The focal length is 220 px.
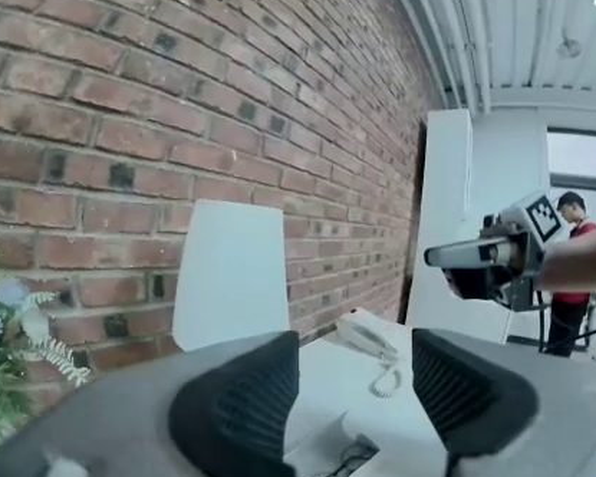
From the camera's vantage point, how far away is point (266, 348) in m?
0.082

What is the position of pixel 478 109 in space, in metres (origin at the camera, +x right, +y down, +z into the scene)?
(1.891, -1.458, 1.602)

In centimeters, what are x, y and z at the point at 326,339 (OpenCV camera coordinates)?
(7.9, 32.2, 65.4)

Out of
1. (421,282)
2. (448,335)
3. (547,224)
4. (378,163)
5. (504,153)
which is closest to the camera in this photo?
(448,335)

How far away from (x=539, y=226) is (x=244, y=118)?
54.2 cm

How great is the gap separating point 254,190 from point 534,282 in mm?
529

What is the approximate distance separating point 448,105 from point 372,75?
197.4 centimetres

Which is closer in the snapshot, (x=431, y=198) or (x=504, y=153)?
(x=431, y=198)

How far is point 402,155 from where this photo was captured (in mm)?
1014

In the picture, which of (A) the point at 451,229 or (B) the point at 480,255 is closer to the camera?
(B) the point at 480,255

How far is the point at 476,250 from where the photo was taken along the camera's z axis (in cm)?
19.8

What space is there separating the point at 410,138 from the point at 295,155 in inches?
35.59

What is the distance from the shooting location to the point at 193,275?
9.77 inches

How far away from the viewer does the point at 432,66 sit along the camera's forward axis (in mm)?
1297

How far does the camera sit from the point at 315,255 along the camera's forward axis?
2.115 ft

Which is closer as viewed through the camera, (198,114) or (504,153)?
(198,114)

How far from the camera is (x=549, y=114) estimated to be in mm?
1139

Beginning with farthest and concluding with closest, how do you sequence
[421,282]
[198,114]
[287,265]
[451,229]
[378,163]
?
[421,282]
[451,229]
[378,163]
[287,265]
[198,114]

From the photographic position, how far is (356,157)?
28.48 inches

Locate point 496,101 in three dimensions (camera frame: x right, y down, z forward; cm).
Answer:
(212.0, -160.3, 150.5)

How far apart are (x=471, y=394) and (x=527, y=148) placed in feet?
9.346

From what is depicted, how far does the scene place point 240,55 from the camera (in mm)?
387

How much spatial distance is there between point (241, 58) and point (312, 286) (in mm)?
608
